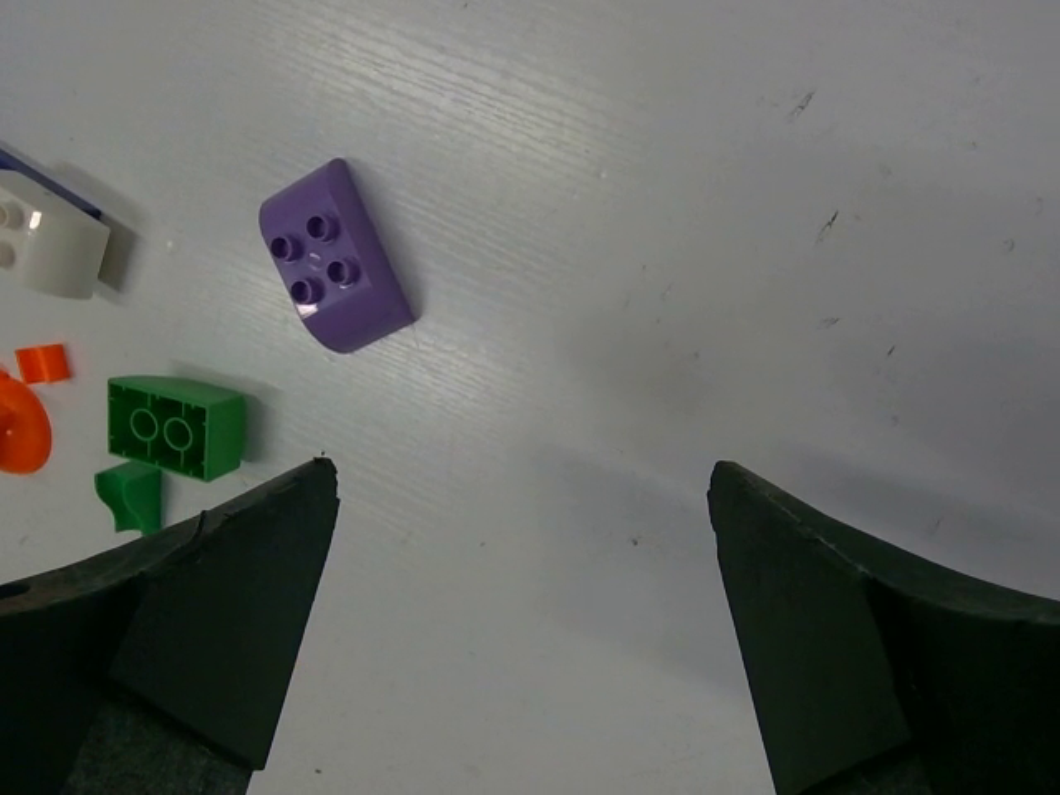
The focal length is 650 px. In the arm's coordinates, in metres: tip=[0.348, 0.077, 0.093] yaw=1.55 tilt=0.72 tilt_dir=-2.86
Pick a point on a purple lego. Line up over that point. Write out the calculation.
Purple lego: pixel (318, 231)
Where the gripper would land: (590, 402)
Error right in the image ~ -0.090 m
Error up in the image ~ 0.058 m
Image right, in the arm's axes = (cos(yaw), sin(yaw)) = (cos(1.55), sin(1.55)) = (0.021, 1.000)
Image up, in the arm's axes = (-sin(yaw), cos(yaw)) = (-1.000, 0.021)
Move = error right * image right + error up * image up = -0.090 * (0.021, 1.000) + 0.058 * (-1.000, 0.021) = (-0.060, -0.089) m
New position = tip + move = (0.348, 0.077) + (-0.060, -0.089) = (0.288, -0.012) m
Distance to move = sqrt((-0.060)**2 + (-0.089)**2) = 0.107 m
Already lined up (within 0.02 m)? 0.107 >= 0.02, so no
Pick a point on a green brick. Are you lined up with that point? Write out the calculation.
Green brick: pixel (183, 426)
Where the gripper would land: (590, 402)
Error right in the image ~ -0.160 m
Error up in the image ~ -0.015 m
Image right, in the arm's axes = (cos(yaw), sin(yaw)) = (cos(1.55), sin(1.55)) = (0.021, 1.000)
Image up, in the arm's axes = (-sin(yaw), cos(yaw)) = (-1.000, 0.021)
Move = error right * image right + error up * image up = -0.160 * (0.021, 1.000) + (-0.015) * (-1.000, 0.021) = (0.012, -0.160) m
New position = tip + move = (0.348, 0.077) + (0.012, -0.160) = (0.360, -0.083) m
Distance to move = sqrt(0.012**2 + (-0.160)**2) = 0.160 m
Lined up (within 0.02 m)? 0.160 >= 0.02, so no
